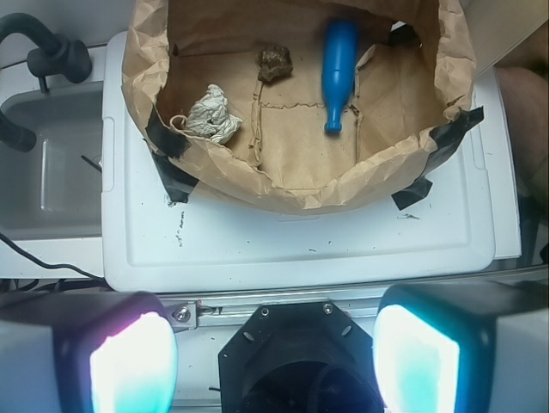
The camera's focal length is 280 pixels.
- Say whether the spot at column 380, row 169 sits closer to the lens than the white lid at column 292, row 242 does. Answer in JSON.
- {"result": true}
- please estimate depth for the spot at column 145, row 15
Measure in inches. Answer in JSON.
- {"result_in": 7.4}
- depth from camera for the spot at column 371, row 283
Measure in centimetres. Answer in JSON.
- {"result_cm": 28.6}
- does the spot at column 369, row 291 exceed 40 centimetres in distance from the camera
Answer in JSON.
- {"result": false}
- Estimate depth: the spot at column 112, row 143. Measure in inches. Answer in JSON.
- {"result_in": 12.0}
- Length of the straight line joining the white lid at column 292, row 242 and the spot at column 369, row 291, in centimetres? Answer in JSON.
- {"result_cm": 9.1}
